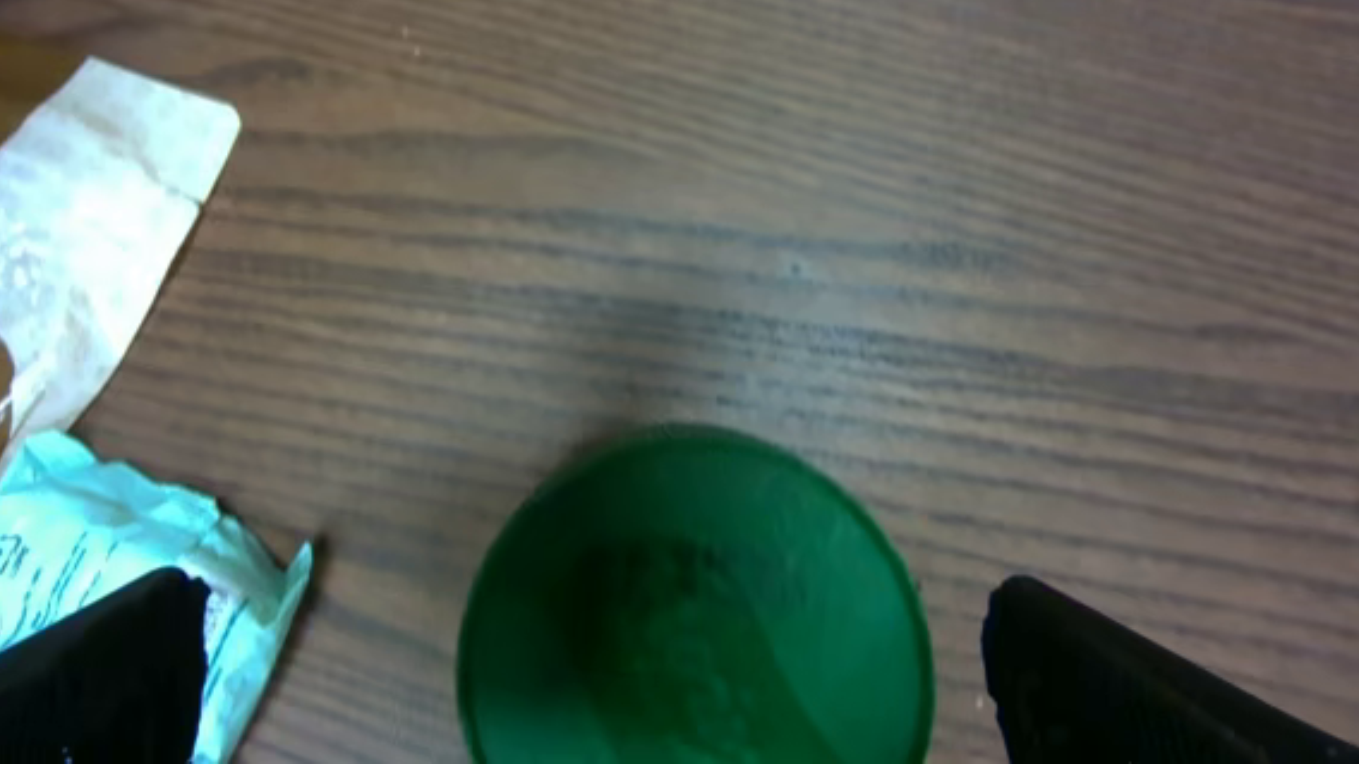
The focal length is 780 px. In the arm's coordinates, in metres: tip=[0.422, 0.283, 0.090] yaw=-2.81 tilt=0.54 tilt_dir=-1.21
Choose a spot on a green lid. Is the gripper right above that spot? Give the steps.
Green lid: pixel (693, 628)
Going straight down, the gripper lands at: (614, 592)
Error right in the image: about 0.011 m
Error up in the image: about -0.005 m
Image right, in the arm's axes = (cos(yaw), sin(yaw)) = (cos(-2.81), sin(-2.81)) = (-0.946, -0.326)
Image up, in the arm's axes = (-sin(yaw), cos(yaw)) = (0.326, -0.946)
Move = error right * image right + error up * image up = 0.011 * (-0.946, -0.326) + (-0.005) * (0.326, -0.946) = (-0.012, 0.001) m
Goal = tip + move = (0.422, 0.283) + (-0.012, 0.001) = (0.410, 0.284) m
Length of the move = sqrt((-0.012)^2 + 0.001^2) = 0.012 m
Lined up (within 0.02 m)? 0.012 < 0.02, so yes
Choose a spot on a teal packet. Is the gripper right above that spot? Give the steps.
Teal packet: pixel (85, 525)
Going straight down, the gripper lands at: (614, 592)
Error right in the image: about -0.124 m
Error up in the image: about -0.002 m
Image right, in the arm's axes = (cos(yaw), sin(yaw)) = (cos(-2.81), sin(-2.81)) = (-0.946, -0.326)
Image up, in the arm's axes = (-sin(yaw), cos(yaw)) = (0.326, -0.946)
Move = error right * image right + error up * image up = -0.124 * (-0.946, -0.326) + (-0.002) * (0.326, -0.946) = (0.117, 0.042) m
Goal = tip + move = (0.422, 0.283) + (0.117, 0.042) = (0.539, 0.325) m
Length of the move = sqrt(0.117^2 + 0.042^2) = 0.124 m
Lined up (within 0.02 m)? 0.124 >= 0.02, so no
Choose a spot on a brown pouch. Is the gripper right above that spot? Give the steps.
Brown pouch: pixel (37, 156)
Going straight down, the gripper lands at: (614, 592)
Error right in the image: about -0.143 m
Error up in the image: about 0.086 m
Image right, in the arm's axes = (cos(yaw), sin(yaw)) = (cos(-2.81), sin(-2.81)) = (-0.946, -0.326)
Image up, in the arm's axes = (-sin(yaw), cos(yaw)) = (0.326, -0.946)
Move = error right * image right + error up * image up = -0.143 * (-0.946, -0.326) + 0.086 * (0.326, -0.946) = (0.163, -0.035) m
Goal = tip + move = (0.422, 0.283) + (0.163, -0.035) = (0.585, 0.248) m
Length of the move = sqrt(0.163^2 + (-0.035)^2) = 0.167 m
Lined up (within 0.02 m)? 0.167 >= 0.02, so no
